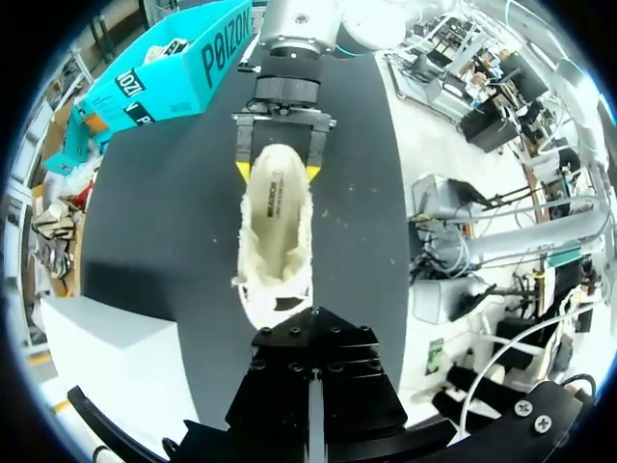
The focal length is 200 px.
Tell me how far it is between the spot at (459,94) and the spot at (394,85). Answer in inches. Number only. Answer: 26.3
Estimate the real-world distance between the spot at (427,131) and the spot at (152,211). Answer in inches. Number only. Answer: 76.9
Compute the norm of the vector from the spot at (161,231) to the spot at (156,292). Answer in inches. Number only. Answer: 3.8
